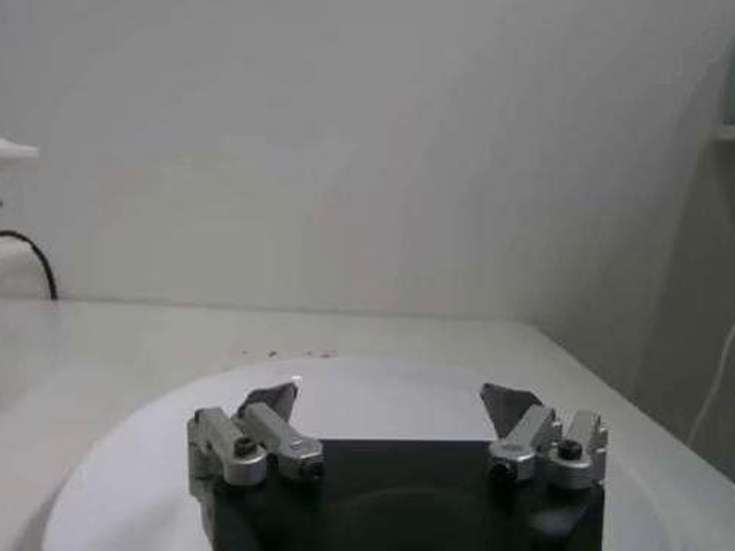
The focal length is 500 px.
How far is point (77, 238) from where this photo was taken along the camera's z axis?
2.083 feet

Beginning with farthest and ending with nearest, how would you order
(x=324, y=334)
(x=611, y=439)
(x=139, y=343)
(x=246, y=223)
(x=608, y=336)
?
1. (x=608, y=336)
2. (x=246, y=223)
3. (x=324, y=334)
4. (x=139, y=343)
5. (x=611, y=439)

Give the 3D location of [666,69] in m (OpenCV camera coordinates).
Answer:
(0.398, -0.273, 0.657)

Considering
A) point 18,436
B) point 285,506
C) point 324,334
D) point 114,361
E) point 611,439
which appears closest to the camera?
point 285,506

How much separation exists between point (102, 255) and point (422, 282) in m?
0.424

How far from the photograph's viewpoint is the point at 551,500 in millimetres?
136

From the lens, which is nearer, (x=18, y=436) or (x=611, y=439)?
(x=18, y=436)

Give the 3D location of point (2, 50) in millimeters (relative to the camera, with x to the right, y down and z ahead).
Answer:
(-431, -265, 584)

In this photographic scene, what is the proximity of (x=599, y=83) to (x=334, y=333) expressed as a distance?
474mm

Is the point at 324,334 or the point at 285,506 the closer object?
the point at 285,506

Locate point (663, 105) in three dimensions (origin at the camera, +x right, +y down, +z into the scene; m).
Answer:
(0.401, -0.229, 0.668)

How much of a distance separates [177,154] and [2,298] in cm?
29.0

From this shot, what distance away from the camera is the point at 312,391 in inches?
15.63

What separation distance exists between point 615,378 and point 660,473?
441 mm

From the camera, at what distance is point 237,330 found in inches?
22.32

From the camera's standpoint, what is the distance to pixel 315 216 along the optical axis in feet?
2.141

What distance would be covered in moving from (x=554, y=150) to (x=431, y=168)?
16.9 centimetres

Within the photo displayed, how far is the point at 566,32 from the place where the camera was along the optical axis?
0.630m

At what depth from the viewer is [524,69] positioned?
63.6cm

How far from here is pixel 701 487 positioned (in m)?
0.339

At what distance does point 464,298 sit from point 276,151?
1.060ft

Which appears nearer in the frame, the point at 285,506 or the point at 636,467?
the point at 285,506

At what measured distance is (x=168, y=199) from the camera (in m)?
0.633
